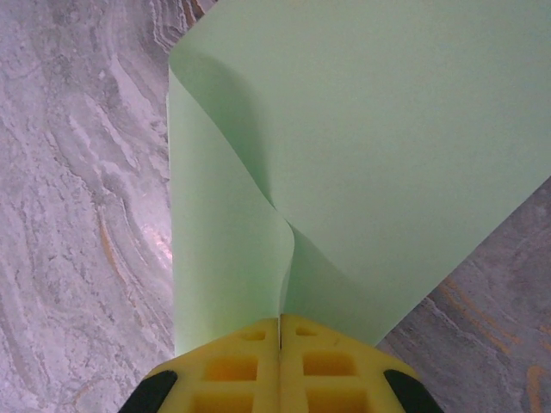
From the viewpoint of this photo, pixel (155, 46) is 4.3 inches away.
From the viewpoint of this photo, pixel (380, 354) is 2.7 inches away.
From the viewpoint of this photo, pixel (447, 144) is 3.4 inches away.
